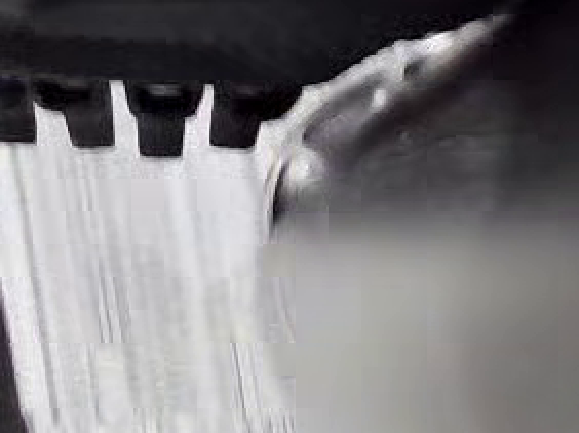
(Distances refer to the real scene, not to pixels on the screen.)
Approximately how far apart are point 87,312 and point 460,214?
49.4 cm

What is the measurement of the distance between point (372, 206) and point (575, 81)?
1.76 inches

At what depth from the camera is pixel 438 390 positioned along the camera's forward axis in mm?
107

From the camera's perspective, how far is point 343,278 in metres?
0.134

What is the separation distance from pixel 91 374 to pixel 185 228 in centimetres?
16.2

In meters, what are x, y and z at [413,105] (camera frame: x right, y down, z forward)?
(0.022, -0.020, 0.117)

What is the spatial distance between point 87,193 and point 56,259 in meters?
0.068

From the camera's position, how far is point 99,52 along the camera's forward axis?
0.209ft

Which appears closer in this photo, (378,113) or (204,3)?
(204,3)

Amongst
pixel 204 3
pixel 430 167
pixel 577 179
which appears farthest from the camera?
pixel 430 167

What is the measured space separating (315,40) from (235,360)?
51.1 centimetres

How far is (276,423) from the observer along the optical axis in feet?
1.858

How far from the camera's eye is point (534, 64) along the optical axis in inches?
3.62

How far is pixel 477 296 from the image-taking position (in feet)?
0.320

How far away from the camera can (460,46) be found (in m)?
0.108

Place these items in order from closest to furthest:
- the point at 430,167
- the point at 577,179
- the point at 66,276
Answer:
the point at 577,179
the point at 430,167
the point at 66,276

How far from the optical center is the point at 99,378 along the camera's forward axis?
549 millimetres

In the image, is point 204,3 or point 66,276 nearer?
point 204,3

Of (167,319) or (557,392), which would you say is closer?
(557,392)

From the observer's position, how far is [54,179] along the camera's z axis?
1.725ft

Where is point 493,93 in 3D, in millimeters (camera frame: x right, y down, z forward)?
(30, -18, 98)

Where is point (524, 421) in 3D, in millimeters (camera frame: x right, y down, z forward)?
(31, 27, 92)
